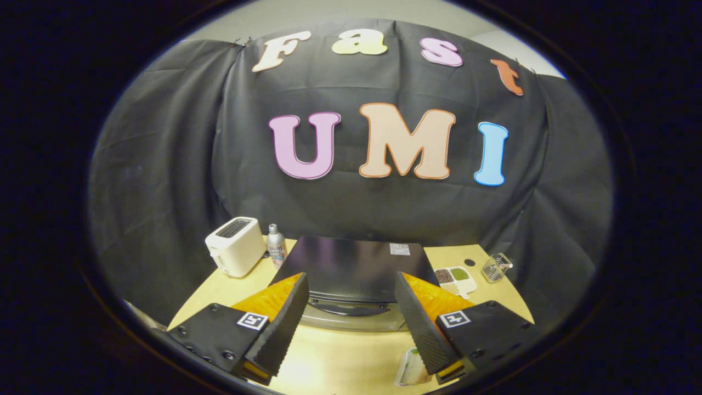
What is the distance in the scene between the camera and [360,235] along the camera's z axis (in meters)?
0.755

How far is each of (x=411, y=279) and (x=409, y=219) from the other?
60.2 centimetres

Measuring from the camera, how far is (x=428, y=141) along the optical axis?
57.2 centimetres

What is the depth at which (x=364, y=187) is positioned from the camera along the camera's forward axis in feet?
2.226

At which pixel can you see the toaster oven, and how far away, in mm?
[354,266], 355 mm

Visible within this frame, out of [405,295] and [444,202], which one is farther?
[444,202]

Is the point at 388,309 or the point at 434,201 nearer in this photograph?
the point at 388,309

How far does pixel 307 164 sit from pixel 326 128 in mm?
173

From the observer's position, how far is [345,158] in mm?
637

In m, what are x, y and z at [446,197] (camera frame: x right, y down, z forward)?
(0.363, -0.033, 0.653)

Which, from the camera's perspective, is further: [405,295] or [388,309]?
[388,309]

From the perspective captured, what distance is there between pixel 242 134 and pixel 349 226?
0.673m

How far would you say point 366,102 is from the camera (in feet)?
1.768

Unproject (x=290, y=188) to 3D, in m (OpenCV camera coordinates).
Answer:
(-0.268, -0.075, 0.708)

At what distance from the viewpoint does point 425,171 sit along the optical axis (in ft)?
2.041

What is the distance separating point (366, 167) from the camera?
640mm

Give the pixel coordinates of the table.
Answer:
(340, 362)

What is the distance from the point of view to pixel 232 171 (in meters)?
0.685

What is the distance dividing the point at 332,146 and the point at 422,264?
0.528 metres
